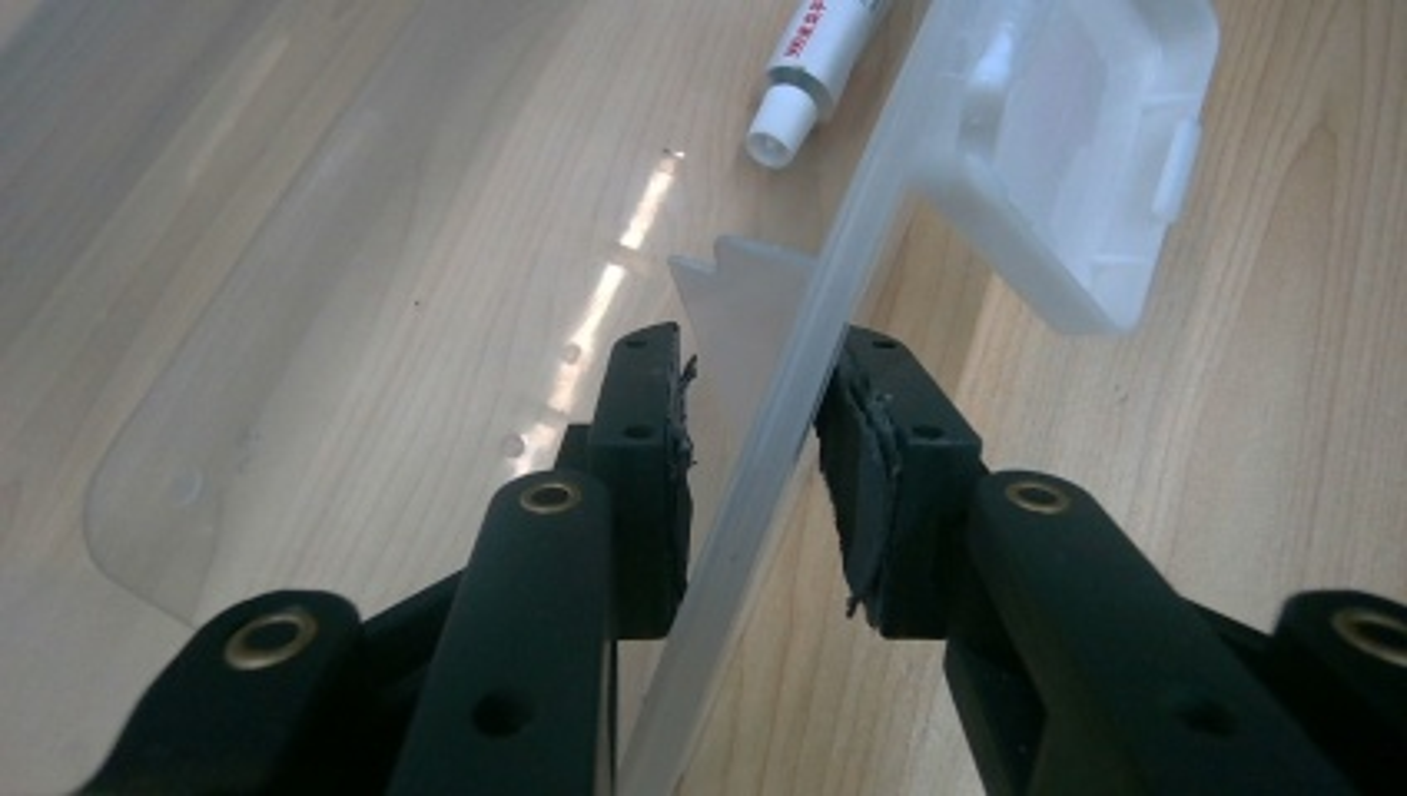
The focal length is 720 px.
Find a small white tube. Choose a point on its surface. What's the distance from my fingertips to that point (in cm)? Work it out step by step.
Where the fingertips would meet: at (768, 411), depth ≈ 11.2 cm
Small white tube: at (808, 84), depth ≈ 18.3 cm
Forward = object depth − fingertip depth = 18.3 − 11.2 = 7.1 cm
Right of the fingertips ≈ 1.7 cm
Down from the fingertips ≈ -8.2 cm
Distance = √(forward² + right² + down²) = √(7.1² + 1.7² + (-8.2)²) = 11.0 cm
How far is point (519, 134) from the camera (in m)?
0.21
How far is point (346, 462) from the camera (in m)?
0.19
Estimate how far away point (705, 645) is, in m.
0.08
